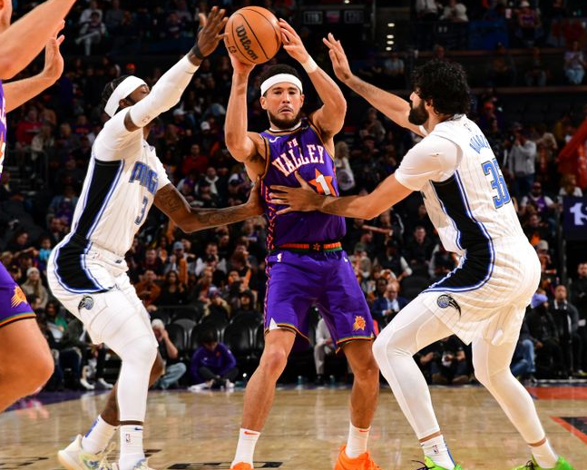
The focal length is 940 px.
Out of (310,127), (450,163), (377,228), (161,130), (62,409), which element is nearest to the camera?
(450,163)

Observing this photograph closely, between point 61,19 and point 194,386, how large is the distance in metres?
10.7

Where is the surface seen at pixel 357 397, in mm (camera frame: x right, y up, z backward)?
(383, -983, -5673)

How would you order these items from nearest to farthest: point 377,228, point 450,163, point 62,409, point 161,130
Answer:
point 450,163, point 62,409, point 377,228, point 161,130

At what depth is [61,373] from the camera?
1413 centimetres

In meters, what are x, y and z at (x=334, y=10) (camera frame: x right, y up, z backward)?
(0.99, 5.45, -22.80)

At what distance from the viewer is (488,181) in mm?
5127

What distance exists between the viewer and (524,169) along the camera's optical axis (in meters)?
18.1

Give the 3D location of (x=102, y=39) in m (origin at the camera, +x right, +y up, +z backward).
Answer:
(-4.71, 4.82, -23.01)

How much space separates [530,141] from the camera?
18912mm

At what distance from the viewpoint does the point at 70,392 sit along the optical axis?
13.9m

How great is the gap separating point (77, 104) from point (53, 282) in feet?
54.2

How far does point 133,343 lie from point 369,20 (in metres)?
18.8

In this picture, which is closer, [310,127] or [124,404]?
[124,404]

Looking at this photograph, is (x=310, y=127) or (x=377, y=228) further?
(x=377, y=228)

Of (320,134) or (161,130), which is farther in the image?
(161,130)

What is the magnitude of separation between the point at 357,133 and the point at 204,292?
262 inches

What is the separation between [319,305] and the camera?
18.9ft

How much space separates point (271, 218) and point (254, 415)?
130 cm

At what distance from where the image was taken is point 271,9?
22.6m

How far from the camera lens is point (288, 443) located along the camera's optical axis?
737cm

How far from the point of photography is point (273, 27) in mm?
5961

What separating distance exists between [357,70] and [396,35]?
2018 mm
